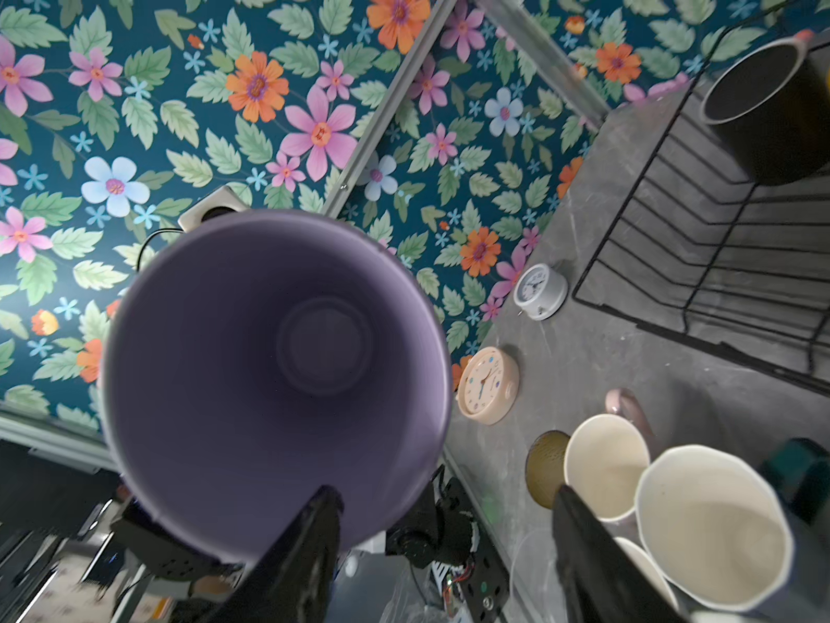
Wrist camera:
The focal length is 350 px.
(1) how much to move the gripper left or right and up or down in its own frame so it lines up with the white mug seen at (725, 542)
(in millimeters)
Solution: It's 218 mm to the right and 186 mm down in the gripper's frame.
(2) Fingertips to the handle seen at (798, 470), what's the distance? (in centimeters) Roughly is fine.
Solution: Roughly 24 cm.
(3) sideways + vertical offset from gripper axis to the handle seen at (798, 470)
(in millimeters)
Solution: The in-plane displacement from the gripper axis to the handle seen at (798, 470) amounts to 212 mm to the right and 89 mm down.
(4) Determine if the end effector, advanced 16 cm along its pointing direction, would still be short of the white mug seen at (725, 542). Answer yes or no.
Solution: no
